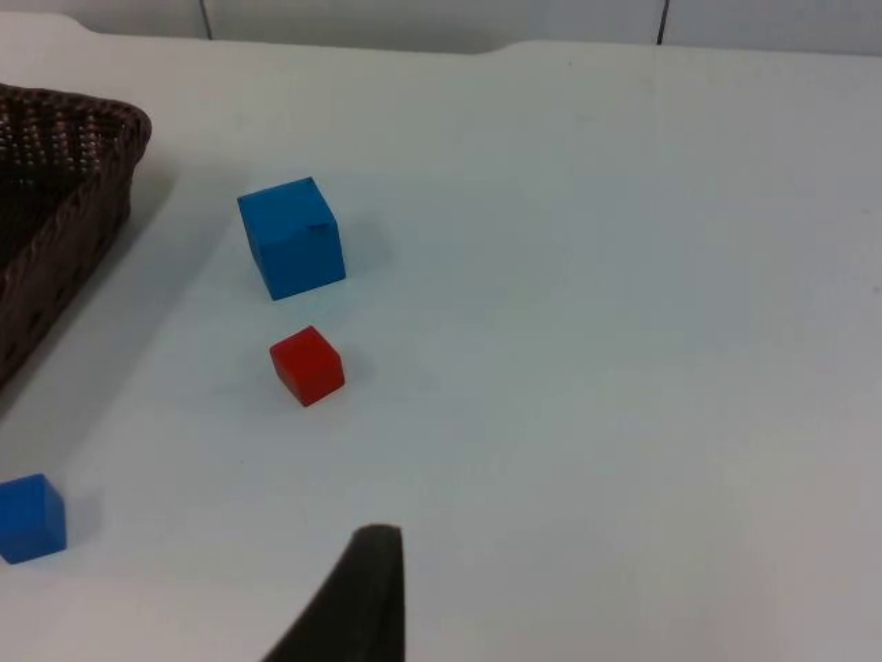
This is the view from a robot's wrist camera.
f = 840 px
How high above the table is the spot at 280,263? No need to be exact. about 3 centimetres
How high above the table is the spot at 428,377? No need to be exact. about 0 centimetres
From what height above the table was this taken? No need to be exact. about 38 centimetres
